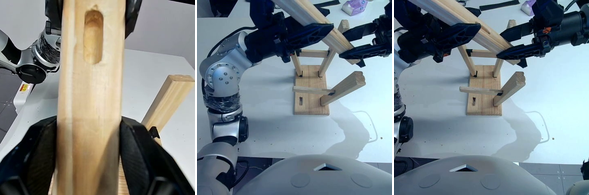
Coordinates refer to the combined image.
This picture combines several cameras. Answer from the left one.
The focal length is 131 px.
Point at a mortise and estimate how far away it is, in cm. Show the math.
Location: (93, 23)
Endpoints: (92, 64), (94, 10)
Size in the image = sqrt((94 - 92)^2 + (64 - 10)^2) = 54 px
Real size: about 3.3 cm
Distance = focal length * real size / size in the image = 131 * 3.3 / 54 = 8.0 cm
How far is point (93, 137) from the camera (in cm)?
8.0
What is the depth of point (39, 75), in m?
0.358
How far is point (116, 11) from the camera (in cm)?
8.0
